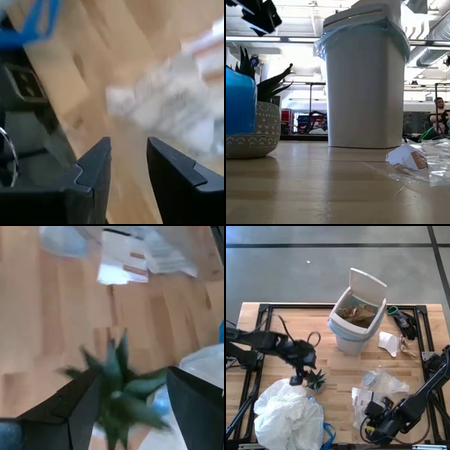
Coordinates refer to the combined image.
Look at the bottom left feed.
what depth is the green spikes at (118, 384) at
0.197 metres
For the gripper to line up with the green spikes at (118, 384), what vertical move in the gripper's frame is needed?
down by 0.053 metres
